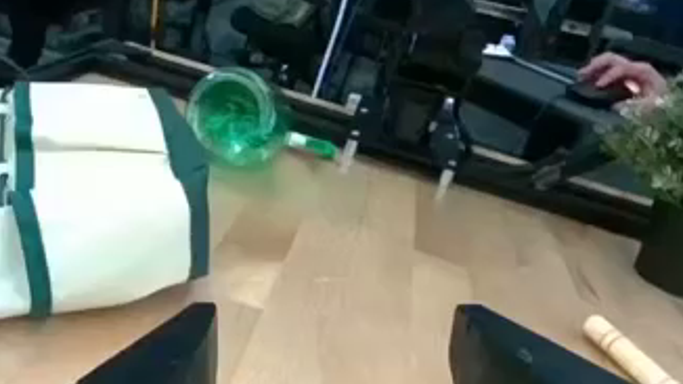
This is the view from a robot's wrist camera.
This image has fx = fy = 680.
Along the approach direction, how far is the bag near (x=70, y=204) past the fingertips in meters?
0.237 metres.

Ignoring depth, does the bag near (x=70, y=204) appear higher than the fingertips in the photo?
Yes.

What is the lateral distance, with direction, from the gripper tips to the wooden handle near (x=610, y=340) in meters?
Right 0.230 metres.

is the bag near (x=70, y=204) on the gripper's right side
No.

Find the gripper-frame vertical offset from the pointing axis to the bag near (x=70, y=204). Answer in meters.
Down 0.060 metres.

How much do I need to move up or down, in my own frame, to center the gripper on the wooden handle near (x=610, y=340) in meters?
Down 0.192 metres.

